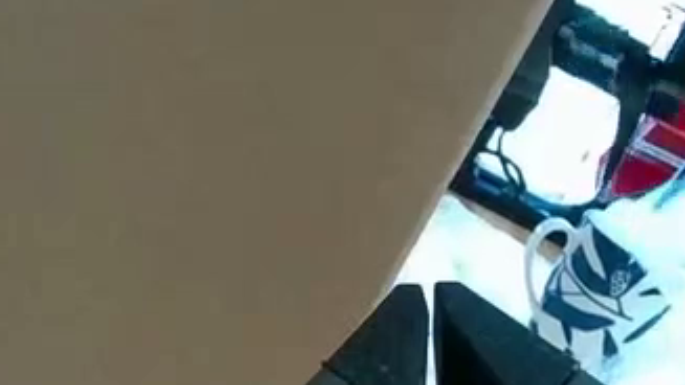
- Quick one: depth of the spot at pixel (526, 5)? Don't use digits.
- Thirteen centimetres.
- Quick one: depth of the spot at pixel (359, 57)? Don't use digits.
- Fourteen centimetres.
- Which sits closer to the camera, the spot at pixel (495, 224) or the spot at pixel (137, 329), in this frame?
- The spot at pixel (137, 329).
- Estimate how far from the lens the spot at pixel (304, 91) is. Don't use digits.
- Fourteen centimetres.
